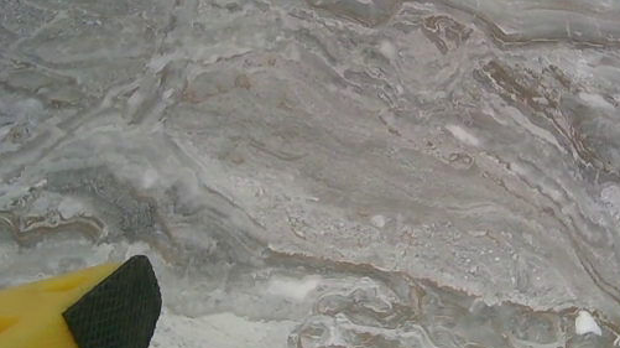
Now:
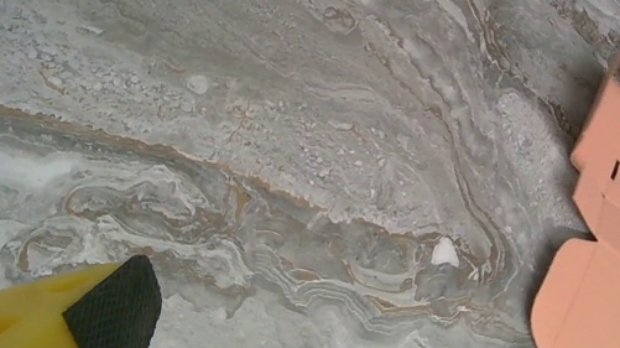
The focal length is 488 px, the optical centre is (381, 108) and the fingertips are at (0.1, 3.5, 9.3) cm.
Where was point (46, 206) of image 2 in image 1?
[306, 310]
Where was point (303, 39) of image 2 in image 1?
[439, 178]
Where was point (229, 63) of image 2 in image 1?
[395, 204]
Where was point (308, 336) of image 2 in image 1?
out of view
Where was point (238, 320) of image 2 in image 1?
out of view
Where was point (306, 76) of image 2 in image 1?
[446, 203]
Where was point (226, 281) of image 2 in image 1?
out of view
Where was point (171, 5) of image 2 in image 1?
[354, 175]
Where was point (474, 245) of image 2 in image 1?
[612, 316]
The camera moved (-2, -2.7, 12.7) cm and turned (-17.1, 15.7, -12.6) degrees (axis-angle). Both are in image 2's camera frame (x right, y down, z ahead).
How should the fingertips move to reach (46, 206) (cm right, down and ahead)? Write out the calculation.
Match in image 1: (306, 310)
Lens distortion: small
Corrected for the turn = (306, 310) rotated by (17.1, -15.7, 12.6) degrees = (142, 129)
Disparity in x = 142 - 46 = 96 px
Pixels from centre = 142 - 381 = -239 px
Depth = (focal length * move right - pixels from centre * move ahead) / disparity = (488 * (-2) - (-239) * 12.7) / 96 = (-976 - (-3035.3)) / 96 = 2059.3 / 96 = 21.5 cm
Right of the camera ~ -15.0 cm
Down from the camera ~ 4.4 cm
Offset = (right, down, depth) - fingertips = (-15.0, 4.4, 21.5) - (0.1, 3.5, 9.3) = (-15.1, 0.9, 12.2) cm
Between the fingers? no
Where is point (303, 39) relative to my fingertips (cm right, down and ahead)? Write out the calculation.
Match in image 1: (439, 178)
Lens distortion: small
Corrected for the turn = (439, 178) rotated by (17.1, -15.7, 12.6) degrees = (304, 28)
Disparity in y = 28 - 39 = -11 px
Pixels from centre = 28 - 108 = -80 px
Depth = (focal length * move down - pixels from centre * move ahead) / disparity = (488 * (-2.7) - (-80) * 12.7) / (-11) = (-1317.6 - (-1016)) / (-11) = -301.6 / (-11) = 27.4 cm
Right of the camera = (x - centre x) * depth / focal length = (303 - 381) * 27.4 / 488 = -4.4 cm
Down from the camera = (y - centre y) * depth / focal length = (39 - 108) * 27.4 / 488 = -3.9 cm
Offset = (right, down, depth) - fingertips = (-4.4, -3.9, 27.4) - (0.1, 3.5, 9.3) = (-4.5, -7.4, 18.1) cm
Between the fingers? no
